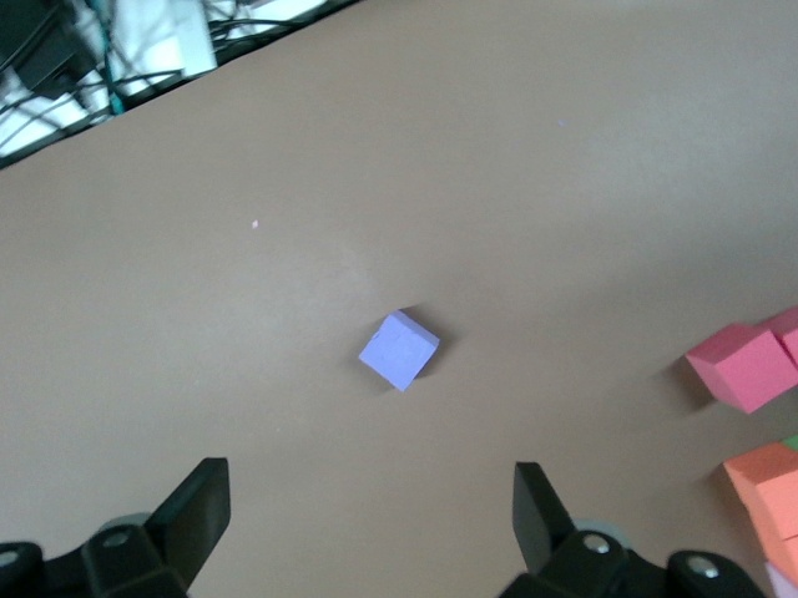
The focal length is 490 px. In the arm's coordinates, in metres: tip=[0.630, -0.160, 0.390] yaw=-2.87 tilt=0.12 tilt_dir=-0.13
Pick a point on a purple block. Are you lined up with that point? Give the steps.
Purple block: pixel (400, 349)
Going straight down, the gripper lands at: (430, 351)
Offset right in the picture ≈ -0.031 m
Offset up in the picture ≈ 0.001 m
Picture right, in the arm's axes = (cos(yaw), sin(yaw)) = (cos(-2.87), sin(-2.87)) = (-0.963, -0.268)
Picture up, in the arm's axes = (-sin(yaw), cos(yaw)) = (0.268, -0.963)
Move = offset right × picture right + offset up × picture up = -0.031 × (-0.963, -0.268) + 0.001 × (0.268, -0.963) = (0.030, 0.007) m
Goal = tip + move = (0.630, -0.160) + (0.030, 0.007) = (0.660, -0.153) m
Distance to move = √(0.030² + 0.007²) = 0.031 m
Lined up (within 0.02 m)? 0.031 ≥ 0.02, so no
